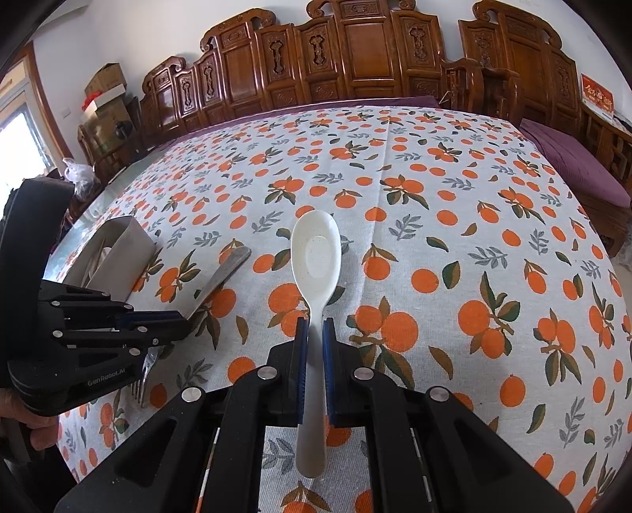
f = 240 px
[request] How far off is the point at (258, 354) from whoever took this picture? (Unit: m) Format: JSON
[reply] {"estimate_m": 0.155}
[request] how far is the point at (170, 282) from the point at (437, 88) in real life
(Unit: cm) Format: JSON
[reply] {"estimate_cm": 121.8}
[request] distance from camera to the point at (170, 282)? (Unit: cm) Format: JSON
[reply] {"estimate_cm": 22.2}
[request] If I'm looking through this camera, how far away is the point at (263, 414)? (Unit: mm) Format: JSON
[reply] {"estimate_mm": 64}
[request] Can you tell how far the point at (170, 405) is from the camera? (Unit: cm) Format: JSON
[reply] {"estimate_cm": 5.7}
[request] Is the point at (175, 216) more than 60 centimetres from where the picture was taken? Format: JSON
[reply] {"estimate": false}
